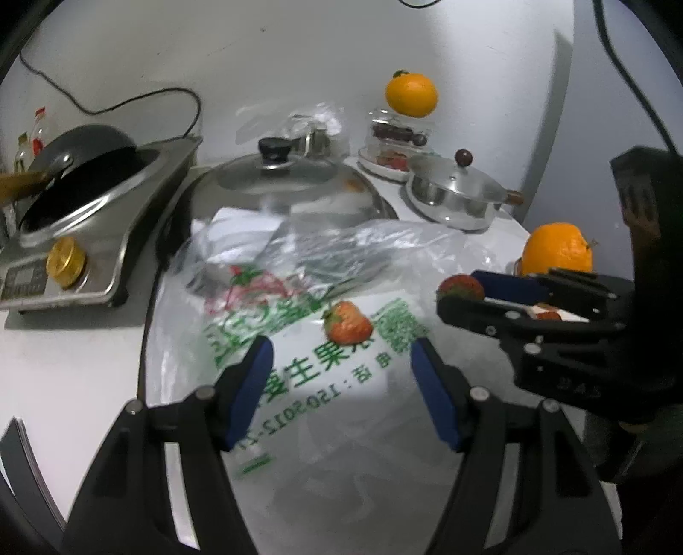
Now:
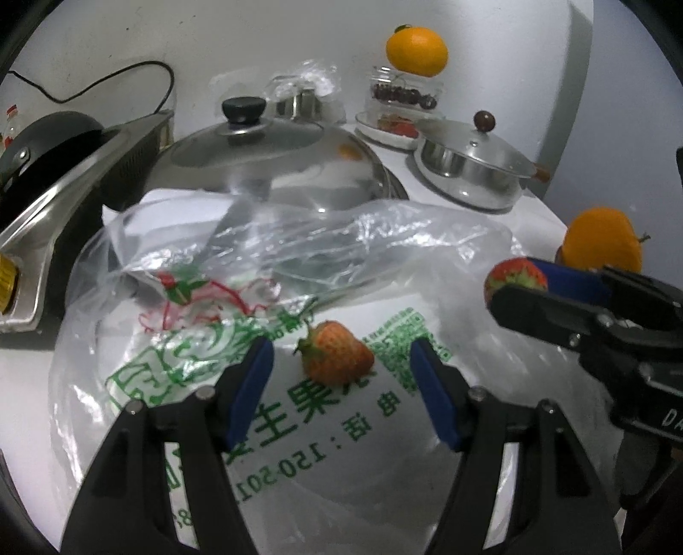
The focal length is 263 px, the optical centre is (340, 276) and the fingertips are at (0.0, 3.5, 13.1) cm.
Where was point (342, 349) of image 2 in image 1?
[351, 322]
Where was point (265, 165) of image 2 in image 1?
[291, 194]
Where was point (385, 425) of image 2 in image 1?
[382, 374]
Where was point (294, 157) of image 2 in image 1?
[314, 189]
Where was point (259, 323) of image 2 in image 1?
[295, 304]
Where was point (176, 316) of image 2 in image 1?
[236, 298]
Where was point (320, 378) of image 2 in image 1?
[336, 340]
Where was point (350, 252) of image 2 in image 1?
[354, 254]
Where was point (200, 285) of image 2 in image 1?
[258, 274]
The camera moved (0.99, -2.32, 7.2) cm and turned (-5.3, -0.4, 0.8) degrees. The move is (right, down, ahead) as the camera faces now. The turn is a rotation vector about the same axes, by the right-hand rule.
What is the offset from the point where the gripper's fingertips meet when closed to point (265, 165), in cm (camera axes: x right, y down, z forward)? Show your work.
Match in image 1: (291, 194)
Lens distortion: too large to triangulate
Estimated depth ~ 18.4 cm
Right of the camera ~ -5.8 cm
Down from the camera ~ -8.6 cm
Offset = (right, down, depth) - fingertips = (-5.8, -8.6, 18.4) - (0.0, 3.5, 13.1) = (-5.8, -12.1, 5.3) cm
Would the fingertips close on that exact spot? no
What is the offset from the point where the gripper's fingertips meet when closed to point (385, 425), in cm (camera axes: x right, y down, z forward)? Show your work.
Match in image 1: (382, 374)
Lens distortion: too large to triangulate
Estimated depth ~ 12.2 cm
Right of the camera ~ 2.4 cm
Down from the camera ~ 7.9 cm
Offset = (right, down, depth) - fingertips = (2.4, 7.9, 12.2) - (0.0, 3.5, 13.1) = (2.4, 4.4, -0.9) cm
Would the fingertips close on that exact spot? no
